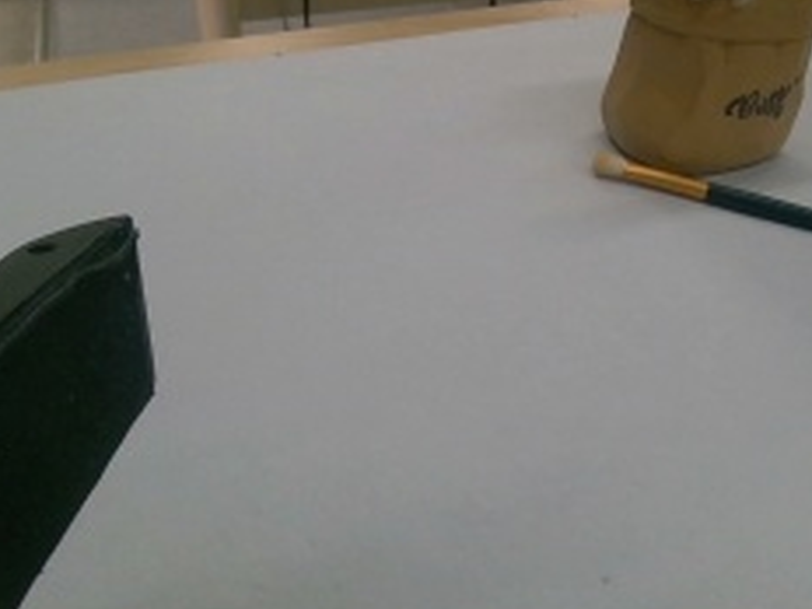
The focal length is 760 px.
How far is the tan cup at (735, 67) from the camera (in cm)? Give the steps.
Real size: about 7.4 cm
Opposite edges: (625, 39), (802, 84)
Size in pixels = sqrt((802 - 625)^2 + (84 - 39)^2) = 183 px
Distance = focal length * real size / size in pixels = 760 * 7.4 / 183 = 30.7 cm
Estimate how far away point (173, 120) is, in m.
0.355
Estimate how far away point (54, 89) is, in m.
0.383
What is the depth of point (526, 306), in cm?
24.7
